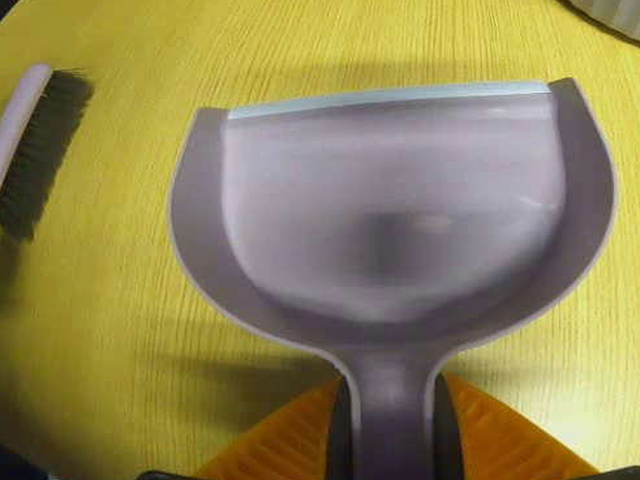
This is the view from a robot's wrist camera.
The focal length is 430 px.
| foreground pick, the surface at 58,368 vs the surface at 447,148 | the surface at 447,148 |
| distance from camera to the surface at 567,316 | 17 cm |
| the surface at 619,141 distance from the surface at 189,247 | 23 cm |
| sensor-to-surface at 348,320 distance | 17 cm |
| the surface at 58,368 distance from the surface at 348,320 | 22 cm |
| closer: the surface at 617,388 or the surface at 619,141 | the surface at 617,388 |
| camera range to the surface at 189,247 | 16 cm |
